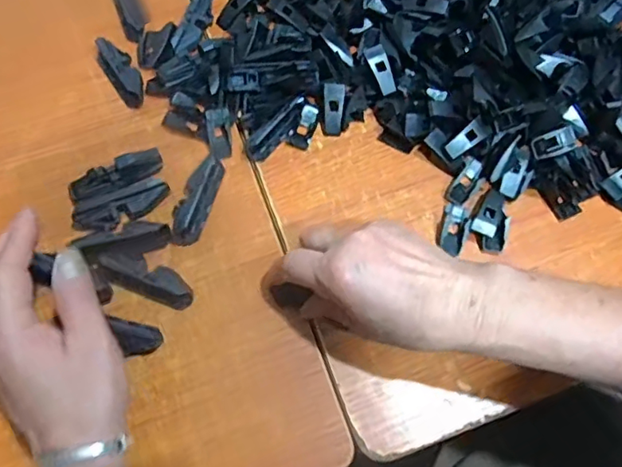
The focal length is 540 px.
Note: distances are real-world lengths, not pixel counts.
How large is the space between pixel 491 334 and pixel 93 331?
0.22 metres

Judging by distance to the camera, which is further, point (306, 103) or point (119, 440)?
point (306, 103)

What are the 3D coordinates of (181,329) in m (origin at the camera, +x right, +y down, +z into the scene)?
(-0.093, 0.069, 0.387)

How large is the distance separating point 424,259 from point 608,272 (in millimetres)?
175

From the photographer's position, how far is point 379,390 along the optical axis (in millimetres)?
368

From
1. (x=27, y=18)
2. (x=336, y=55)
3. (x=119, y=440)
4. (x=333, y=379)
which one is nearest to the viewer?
(x=119, y=440)

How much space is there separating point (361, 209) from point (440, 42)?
0.500ft

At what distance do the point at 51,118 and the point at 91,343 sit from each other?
0.25 metres

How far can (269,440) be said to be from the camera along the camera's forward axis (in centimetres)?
35.9

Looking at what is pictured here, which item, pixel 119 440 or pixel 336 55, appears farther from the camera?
pixel 336 55

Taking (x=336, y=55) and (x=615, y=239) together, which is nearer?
(x=615, y=239)

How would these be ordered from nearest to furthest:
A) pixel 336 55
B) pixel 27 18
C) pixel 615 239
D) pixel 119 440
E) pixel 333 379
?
pixel 119 440 → pixel 333 379 → pixel 615 239 → pixel 336 55 → pixel 27 18

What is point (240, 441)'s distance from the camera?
0.36 meters

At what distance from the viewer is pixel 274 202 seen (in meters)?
0.43

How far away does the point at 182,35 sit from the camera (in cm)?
47.1

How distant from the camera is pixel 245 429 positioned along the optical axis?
0.36 meters

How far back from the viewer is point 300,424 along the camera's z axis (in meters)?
0.36

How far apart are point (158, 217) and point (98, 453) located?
181mm

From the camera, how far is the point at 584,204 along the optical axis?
426 millimetres

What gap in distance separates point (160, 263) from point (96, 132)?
140 millimetres

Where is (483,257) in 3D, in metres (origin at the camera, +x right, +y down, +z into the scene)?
(0.130, 0.018, 0.408)

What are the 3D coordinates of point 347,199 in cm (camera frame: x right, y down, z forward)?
(2.9, -2.7, 42.8)

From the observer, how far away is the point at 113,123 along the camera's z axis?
1.515 ft
